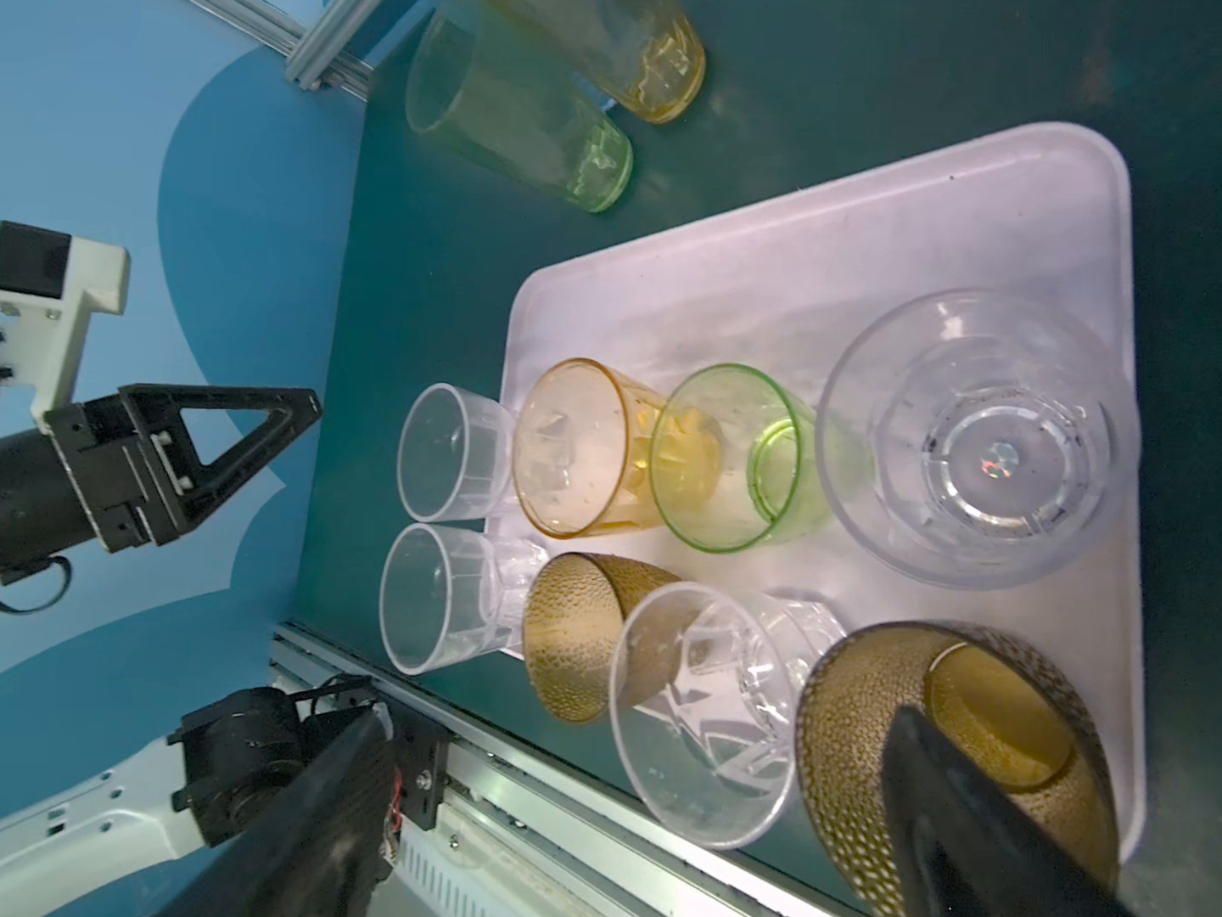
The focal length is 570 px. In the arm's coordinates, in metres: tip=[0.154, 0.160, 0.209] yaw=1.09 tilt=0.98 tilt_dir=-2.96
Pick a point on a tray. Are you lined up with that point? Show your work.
Tray: pixel (758, 285)
Where the gripper would land, going straight down: (877, 659)
Gap right in the picture ~ -0.073 m
Gap up in the picture ~ 0.174 m
Picture right, in the arm's axes = (cos(yaw), sin(yaw)) = (cos(1.09), sin(1.09)) = (0.462, 0.887)
Picture up, in the arm's axes = (-sin(yaw), cos(yaw)) = (-0.887, 0.462)
Move = gap right * picture right + gap up * picture up = -0.073 * (0.462, 0.887) + 0.174 * (-0.887, 0.462) = (-0.188, 0.016) m
Goal = tip + move = (0.154, 0.160) + (-0.188, 0.016) = (-0.034, 0.176) m
Length of the move = sqrt((-0.188)**2 + 0.016**2) = 0.189 m
Lined up (within 0.02 m)? 0.189 >= 0.02, so no
